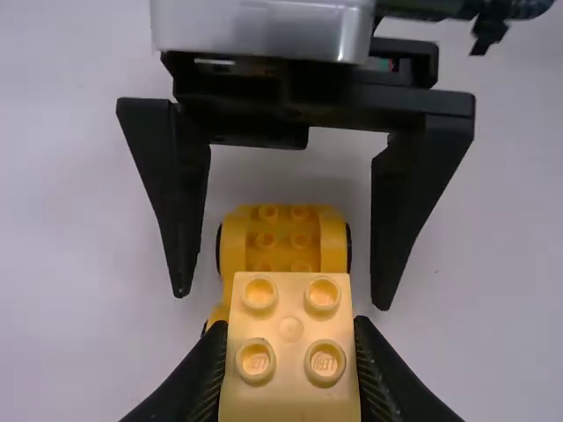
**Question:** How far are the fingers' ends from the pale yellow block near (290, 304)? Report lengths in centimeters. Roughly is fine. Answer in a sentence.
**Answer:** From the end effector fingertips to the pale yellow block near (290, 304) it is 1 cm.

